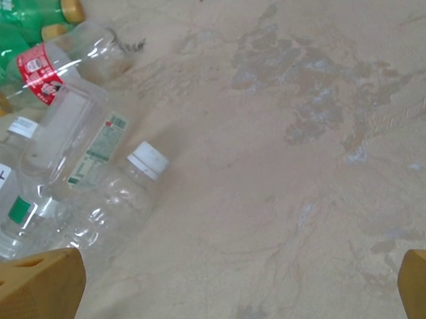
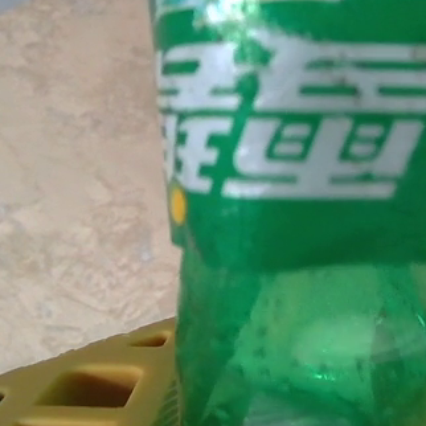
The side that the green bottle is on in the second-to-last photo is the left.
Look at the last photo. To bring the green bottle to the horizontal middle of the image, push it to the left.
